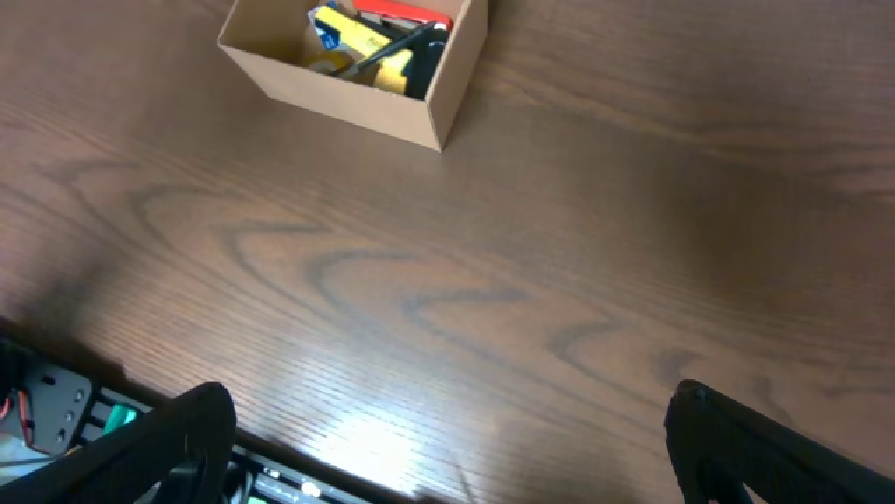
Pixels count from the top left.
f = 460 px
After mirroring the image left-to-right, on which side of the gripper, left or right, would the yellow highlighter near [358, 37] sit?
Right.
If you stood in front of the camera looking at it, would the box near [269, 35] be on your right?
Yes.
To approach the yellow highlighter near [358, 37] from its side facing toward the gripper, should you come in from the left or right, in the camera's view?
Right.
